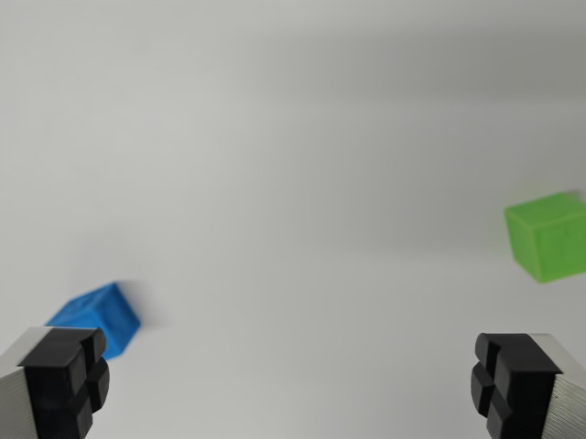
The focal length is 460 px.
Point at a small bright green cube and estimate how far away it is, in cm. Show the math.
Pixel: (548, 236)
Opposite edges: (542, 198), (559, 278)
Size in pixels = sqrt((559 - 542)^2 + (278 - 198)^2) = 82 px
Real size ≈ 7.2 cm
Depth = focal length * real size / size in pixels = 460 * 7.2 / 82 = 40.4 cm
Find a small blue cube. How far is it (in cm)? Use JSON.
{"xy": [99, 315], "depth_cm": 40.8}
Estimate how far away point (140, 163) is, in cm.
41.9
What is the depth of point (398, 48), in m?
0.386
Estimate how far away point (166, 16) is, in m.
0.382
